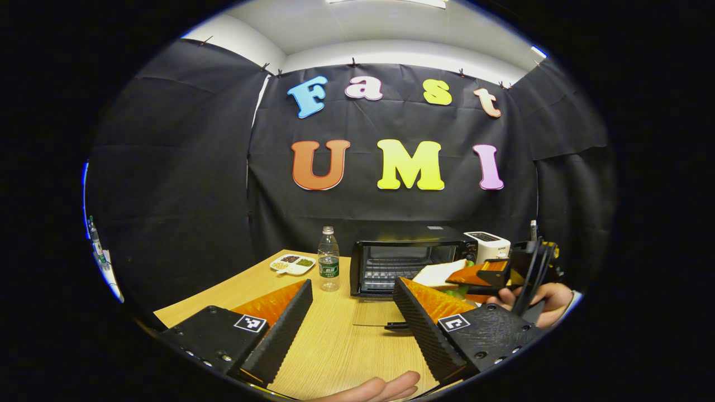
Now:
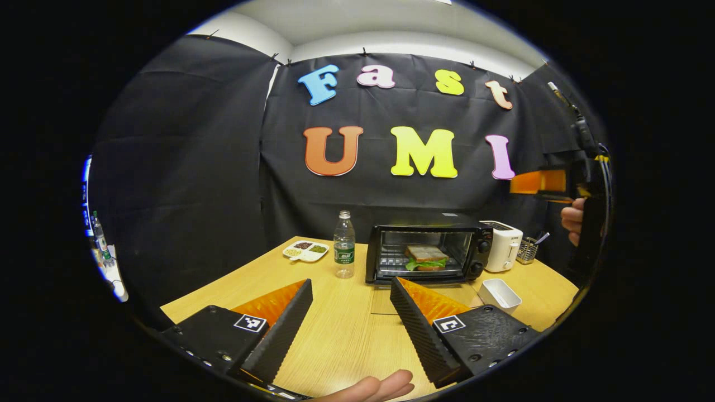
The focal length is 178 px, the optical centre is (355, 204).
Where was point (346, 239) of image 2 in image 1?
[329, 254]
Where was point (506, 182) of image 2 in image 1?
[494, 192]
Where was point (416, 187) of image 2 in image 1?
[402, 200]
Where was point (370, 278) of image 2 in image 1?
[354, 291]
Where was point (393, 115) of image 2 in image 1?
[380, 127]
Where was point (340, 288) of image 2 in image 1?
[325, 300]
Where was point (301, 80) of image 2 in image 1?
[291, 92]
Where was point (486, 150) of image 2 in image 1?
[473, 160]
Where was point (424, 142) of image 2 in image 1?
[411, 154]
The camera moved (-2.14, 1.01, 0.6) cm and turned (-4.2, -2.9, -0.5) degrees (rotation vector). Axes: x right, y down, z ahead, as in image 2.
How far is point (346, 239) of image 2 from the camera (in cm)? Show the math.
In image 1: (329, 254)
Lens distortion: too large to triangulate
Estimated depth ≈ 46.7 cm
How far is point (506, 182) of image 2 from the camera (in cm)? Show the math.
In image 1: (494, 192)
Lens distortion: too large to triangulate
Estimated depth ≈ 70.5 cm
